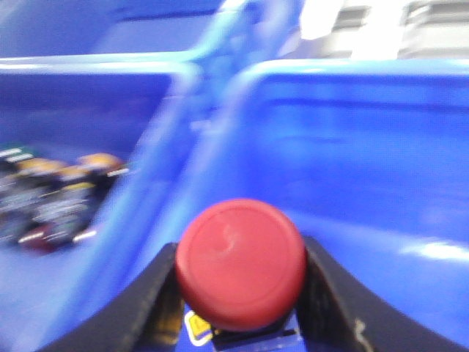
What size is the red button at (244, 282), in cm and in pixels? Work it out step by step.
Actual span ≈ 3.5 cm
Edges: (228, 201), (254, 328)
Span in the image = √((254 − 228)² + (328 − 201)²) = 130 px
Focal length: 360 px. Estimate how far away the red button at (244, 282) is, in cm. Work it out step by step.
Distance from the camera = focal length × actual span ÷ span in the image = 360 × 3.5 ÷ 130 = 9.7 cm
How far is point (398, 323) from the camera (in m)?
0.069
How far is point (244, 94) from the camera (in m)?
0.278
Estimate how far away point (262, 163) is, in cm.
31.1
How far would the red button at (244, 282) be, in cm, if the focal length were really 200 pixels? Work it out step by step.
Distance from the camera = focal length × actual span ÷ span in the image = 200 × 3.5 ÷ 130 = 5.4 cm
